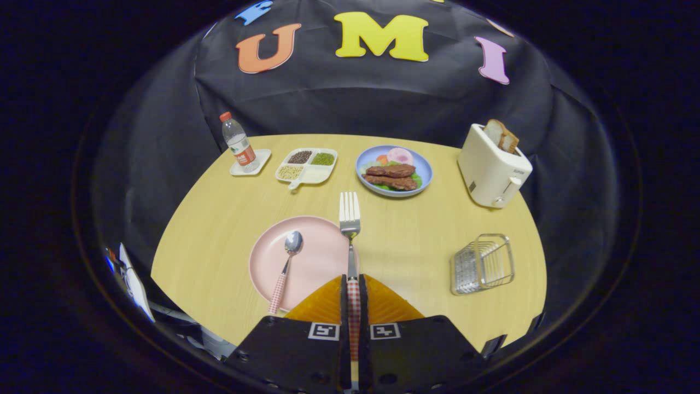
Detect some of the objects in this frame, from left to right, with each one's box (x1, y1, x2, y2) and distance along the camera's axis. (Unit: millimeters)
- plastic bottle: [220, 112, 259, 172], 361 mm
- white coaster: [230, 149, 271, 176], 514 mm
- pink plate: [249, 216, 349, 311], 302 mm
- silver spoon: [268, 230, 303, 314], 311 mm
- white divided dish: [276, 148, 337, 190], 444 mm
- blue plate: [355, 145, 433, 197], 450 mm
- brown meat: [362, 174, 417, 191], 388 mm
- brown meat: [366, 164, 415, 178], 409 mm
- metal wire basket: [451, 234, 515, 295], 264 mm
- white toaster: [458, 124, 532, 208], 301 mm

